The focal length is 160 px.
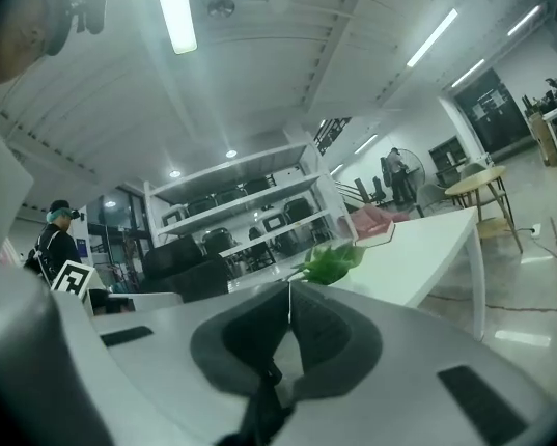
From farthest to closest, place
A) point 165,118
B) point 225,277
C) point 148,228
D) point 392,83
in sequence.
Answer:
point 148,228 > point 392,83 > point 165,118 > point 225,277

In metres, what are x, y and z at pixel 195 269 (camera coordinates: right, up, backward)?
(-0.431, -0.245, -0.763)

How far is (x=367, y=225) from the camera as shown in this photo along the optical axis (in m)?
1.961

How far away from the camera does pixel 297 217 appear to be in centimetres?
167.5

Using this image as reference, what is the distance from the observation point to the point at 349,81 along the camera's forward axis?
189.5 cm

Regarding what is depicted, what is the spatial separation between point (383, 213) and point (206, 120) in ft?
9.426

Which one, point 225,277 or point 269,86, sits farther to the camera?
point 269,86

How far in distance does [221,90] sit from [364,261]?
2.311 meters

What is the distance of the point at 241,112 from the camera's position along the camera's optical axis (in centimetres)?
202.2

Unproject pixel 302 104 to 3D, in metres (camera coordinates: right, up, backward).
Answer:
(0.395, 2.059, -2.245)

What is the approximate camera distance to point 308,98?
2033mm

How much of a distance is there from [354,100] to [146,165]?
13.710 ft

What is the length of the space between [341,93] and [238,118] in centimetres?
197.9

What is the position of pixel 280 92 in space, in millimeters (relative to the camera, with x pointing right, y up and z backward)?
(5, 1934, -1873)

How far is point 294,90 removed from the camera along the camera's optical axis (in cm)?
189.5

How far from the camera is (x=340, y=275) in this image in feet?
1.045

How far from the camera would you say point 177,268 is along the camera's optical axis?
752 mm

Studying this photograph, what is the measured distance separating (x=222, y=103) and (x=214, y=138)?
2.218 ft

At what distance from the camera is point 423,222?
0.584 meters

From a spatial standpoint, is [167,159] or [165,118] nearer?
[165,118]

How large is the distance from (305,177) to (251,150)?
140.6cm

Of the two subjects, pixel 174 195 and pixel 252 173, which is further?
pixel 252 173

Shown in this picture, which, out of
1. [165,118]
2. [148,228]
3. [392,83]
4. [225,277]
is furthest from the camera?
[148,228]
